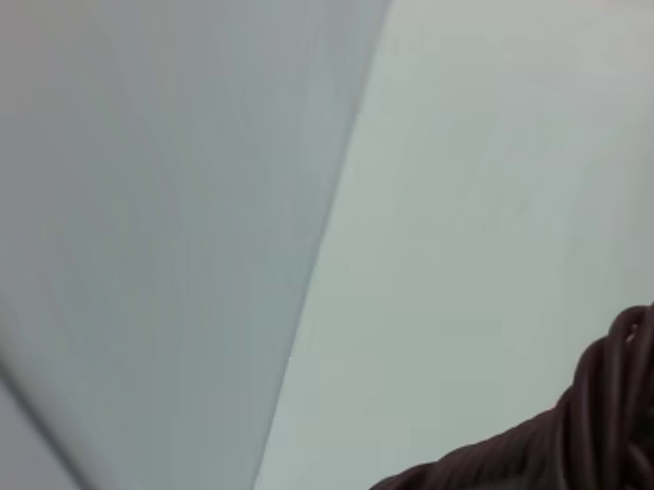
how far is it the spot at pixel x=177, y=16 to the spot at pixel x=202, y=420
Measure in cm. A rough figure will do. Number only.
15
please estimate depth for the spot at pixel x=481, y=238
Measure in cm. A rough figure will do. Number only.
58
Tell me if the spot at pixel x=202, y=420 is beyond 91 centimetres from the camera.
no
